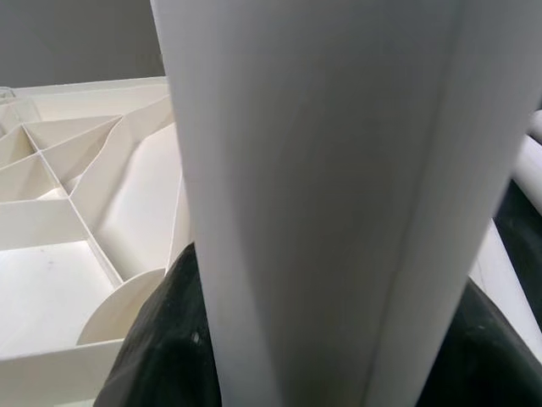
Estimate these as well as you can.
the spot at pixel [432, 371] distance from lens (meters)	0.062
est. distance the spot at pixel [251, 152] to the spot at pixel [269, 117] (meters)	0.006
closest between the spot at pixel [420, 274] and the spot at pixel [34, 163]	spot at pixel [420, 274]
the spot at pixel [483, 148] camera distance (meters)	0.051
